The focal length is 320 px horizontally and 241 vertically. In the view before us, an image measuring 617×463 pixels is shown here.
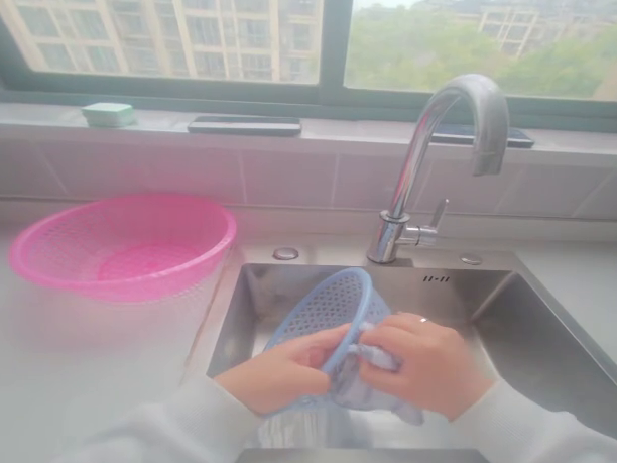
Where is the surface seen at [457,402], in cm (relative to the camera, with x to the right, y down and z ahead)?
(12.2, 18.6, 24.3)

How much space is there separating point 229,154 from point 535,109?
1.860ft

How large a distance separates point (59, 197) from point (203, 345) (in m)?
0.45

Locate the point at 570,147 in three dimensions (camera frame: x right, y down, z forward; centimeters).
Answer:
(41.4, -17.4, 50.5)

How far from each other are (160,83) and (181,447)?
0.74 metres

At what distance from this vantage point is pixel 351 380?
0.28m

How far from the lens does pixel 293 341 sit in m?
0.29

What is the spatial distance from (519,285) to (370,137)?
15.54 inches

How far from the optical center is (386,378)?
26.3 cm

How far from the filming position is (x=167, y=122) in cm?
52.4

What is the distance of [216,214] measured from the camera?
0.57m

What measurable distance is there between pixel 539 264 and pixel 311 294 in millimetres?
448

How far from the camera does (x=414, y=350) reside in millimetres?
249

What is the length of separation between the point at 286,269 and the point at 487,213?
1.258 ft

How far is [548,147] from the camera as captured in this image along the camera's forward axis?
0.50 meters

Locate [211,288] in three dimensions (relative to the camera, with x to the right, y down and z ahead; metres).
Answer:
(-0.140, 0.110, 0.459)

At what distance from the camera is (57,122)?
1.677ft

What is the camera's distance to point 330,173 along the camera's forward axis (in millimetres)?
524
